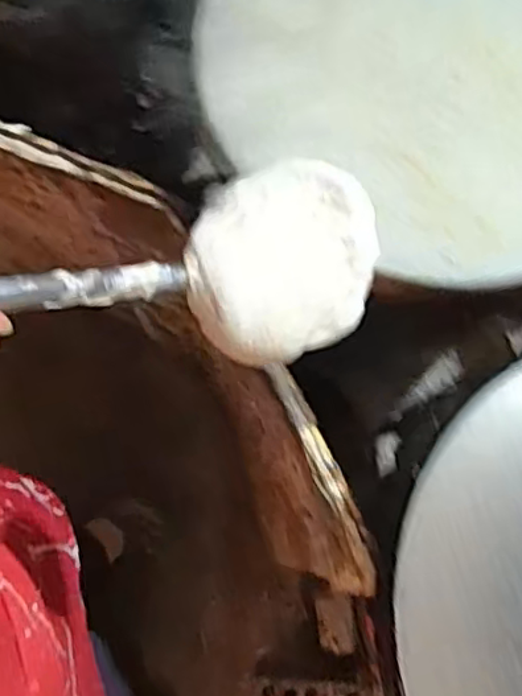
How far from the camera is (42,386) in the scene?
4.126ft

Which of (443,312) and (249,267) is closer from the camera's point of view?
(249,267)

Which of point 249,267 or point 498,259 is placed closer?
point 249,267

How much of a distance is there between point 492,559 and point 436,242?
0.732 feet

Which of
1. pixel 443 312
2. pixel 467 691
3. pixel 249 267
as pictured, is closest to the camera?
pixel 249 267

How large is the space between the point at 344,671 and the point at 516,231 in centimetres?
95.0

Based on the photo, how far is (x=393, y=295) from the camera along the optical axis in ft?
3.336

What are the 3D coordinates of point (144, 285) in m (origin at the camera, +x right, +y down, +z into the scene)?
(-0.057, -0.030, 0.366)

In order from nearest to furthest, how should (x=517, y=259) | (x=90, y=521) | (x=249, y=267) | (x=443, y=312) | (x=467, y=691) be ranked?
(x=249, y=267) → (x=467, y=691) → (x=517, y=259) → (x=443, y=312) → (x=90, y=521)

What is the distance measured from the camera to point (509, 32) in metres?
0.589

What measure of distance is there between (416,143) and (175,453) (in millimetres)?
855

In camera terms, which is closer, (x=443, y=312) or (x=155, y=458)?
(x=443, y=312)

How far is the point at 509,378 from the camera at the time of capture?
0.519m

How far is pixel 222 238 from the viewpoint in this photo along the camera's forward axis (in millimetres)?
381

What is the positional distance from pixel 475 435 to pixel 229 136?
27.8cm

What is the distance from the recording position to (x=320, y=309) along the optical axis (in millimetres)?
383

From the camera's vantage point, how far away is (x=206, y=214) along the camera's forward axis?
1.291 ft

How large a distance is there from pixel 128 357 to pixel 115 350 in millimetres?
25

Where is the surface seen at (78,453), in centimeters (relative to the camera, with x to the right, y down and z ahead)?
(-30.8, 17.9, 127.3)

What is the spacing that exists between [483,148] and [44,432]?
0.926m

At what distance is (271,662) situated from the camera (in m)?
1.301

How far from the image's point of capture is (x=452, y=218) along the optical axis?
0.546 metres

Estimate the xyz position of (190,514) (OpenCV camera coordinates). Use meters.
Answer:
(-0.123, 0.293, 1.319)
